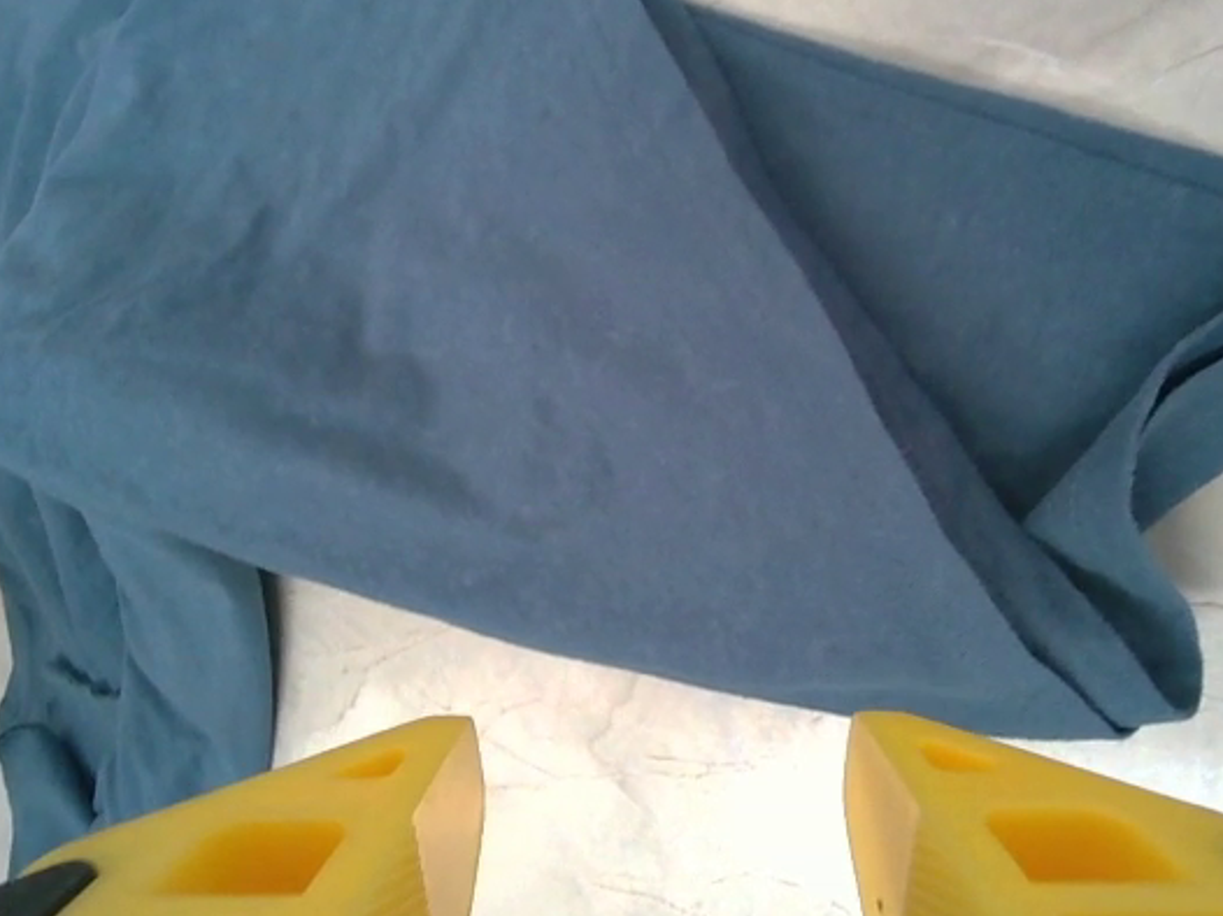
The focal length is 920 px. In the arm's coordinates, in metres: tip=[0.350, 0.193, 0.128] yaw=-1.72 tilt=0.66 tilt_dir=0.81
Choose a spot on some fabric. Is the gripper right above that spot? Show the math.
Fabric: at (540, 303)
Where the gripper would land: (949, 542)
Offset right in the image ≈ -0.108 m
Offset up in the image ≈ 0.051 m
Image right, in the arm's axes = (cos(yaw), sin(yaw)) = (cos(-1.72), sin(-1.72)) = (-0.149, -0.989)
Image up, in the arm's axes = (-sin(yaw), cos(yaw)) = (0.989, -0.149)
Move = offset right × image right + offset up × image up = -0.108 × (-0.149, -0.989) + 0.051 × (0.989, -0.149) = (0.067, 0.099) m
Target = tip + move = (0.350, 0.193) + (0.067, 0.099) = (0.417, 0.292) m
Distance to move = √(0.067² + 0.099²) = 0.120 m
Lined up (within 0.02 m)? 0.120 ≥ 0.02, so no
